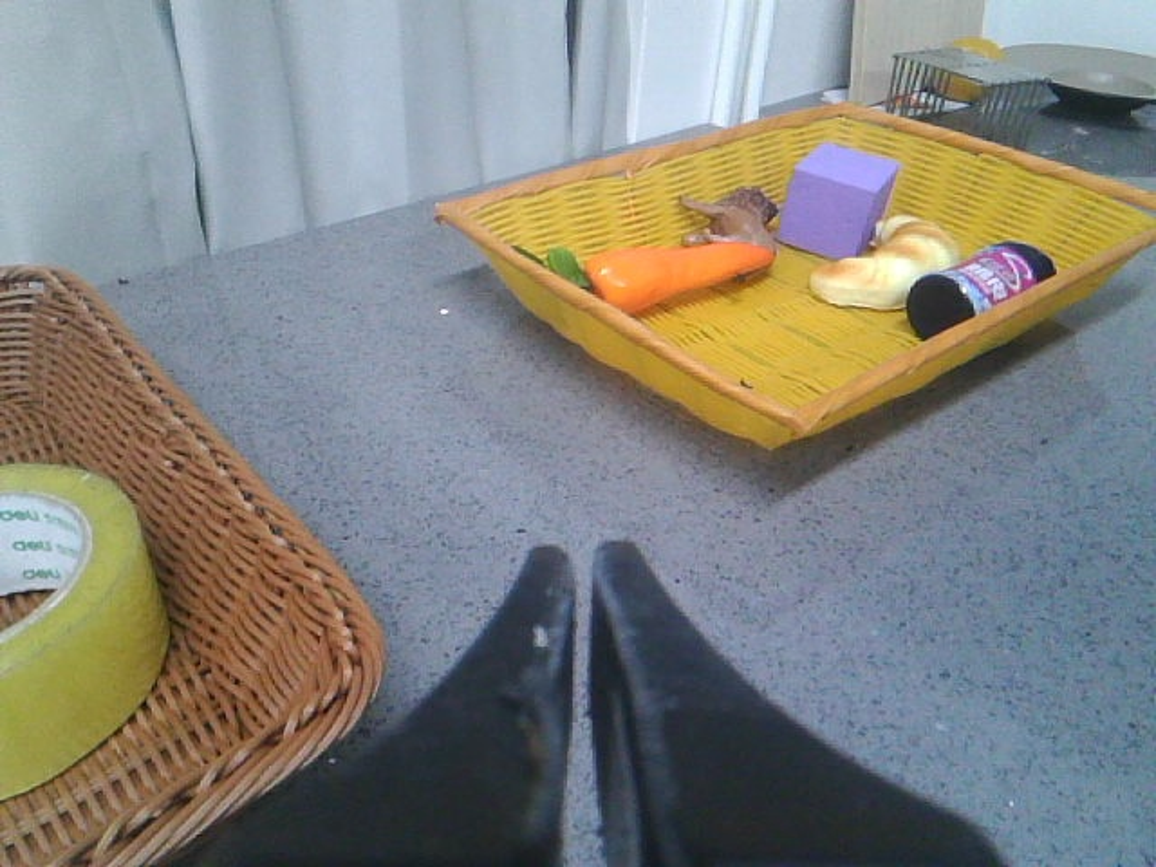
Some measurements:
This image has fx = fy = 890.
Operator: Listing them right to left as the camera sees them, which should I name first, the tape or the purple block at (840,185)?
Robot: the purple block
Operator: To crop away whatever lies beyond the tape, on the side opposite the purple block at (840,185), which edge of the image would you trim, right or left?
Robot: left
